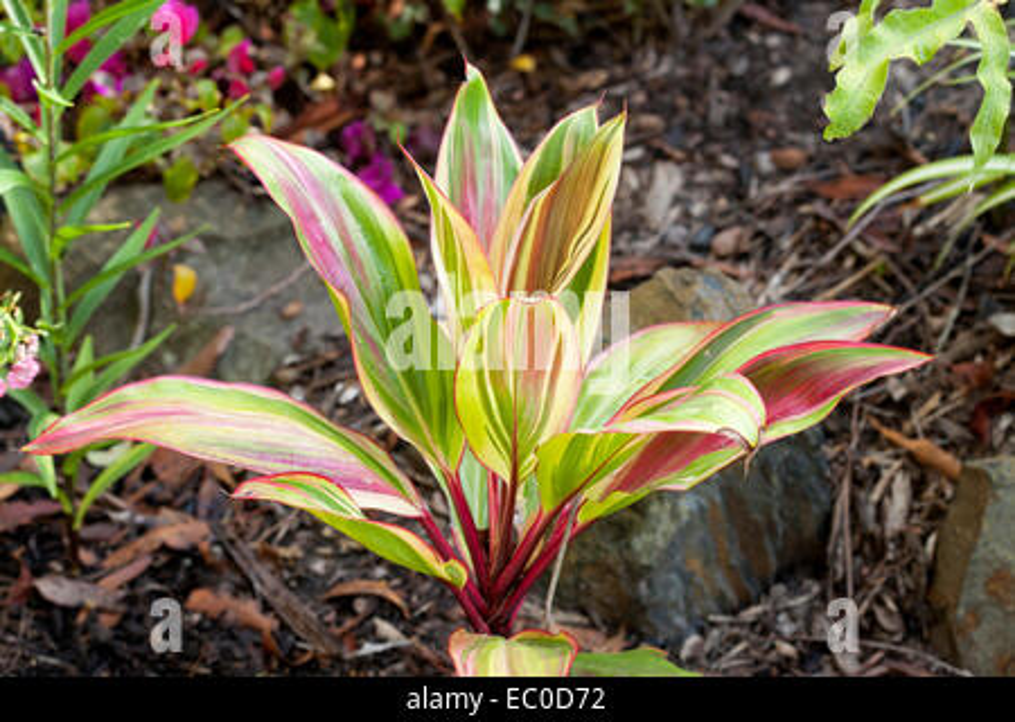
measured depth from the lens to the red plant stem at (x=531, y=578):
1.022 m
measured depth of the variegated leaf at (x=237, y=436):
0.961 m
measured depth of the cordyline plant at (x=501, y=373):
0.910 m
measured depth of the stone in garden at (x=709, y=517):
1.171 m
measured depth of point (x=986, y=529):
1.131 m
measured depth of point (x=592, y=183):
0.970 m
